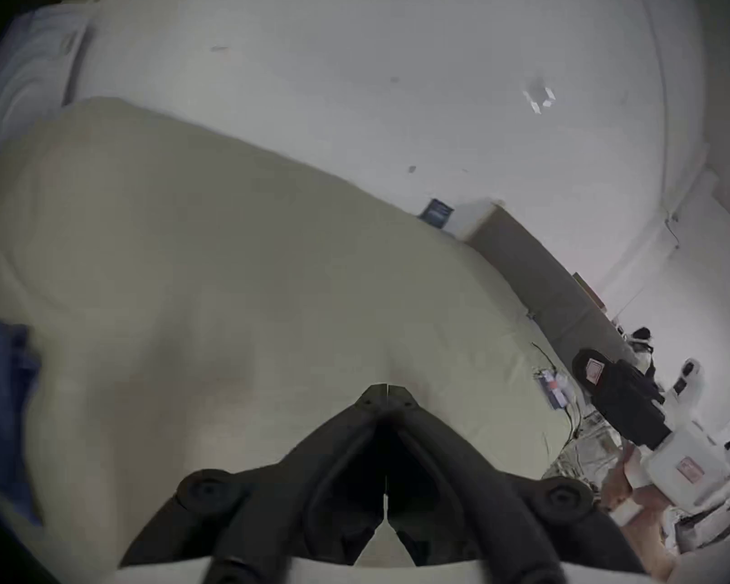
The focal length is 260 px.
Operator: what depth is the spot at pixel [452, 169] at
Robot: Maybe 45.0 in.
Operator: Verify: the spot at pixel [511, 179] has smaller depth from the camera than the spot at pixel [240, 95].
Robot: no
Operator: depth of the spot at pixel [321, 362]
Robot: 13.6 in.
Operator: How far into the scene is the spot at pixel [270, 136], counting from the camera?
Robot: The depth is 32.2 in.
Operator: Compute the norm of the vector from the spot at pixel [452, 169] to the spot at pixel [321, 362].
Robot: It comes to 46.4 in.
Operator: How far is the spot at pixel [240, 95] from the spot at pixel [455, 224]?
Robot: I'd say 49.8 in.
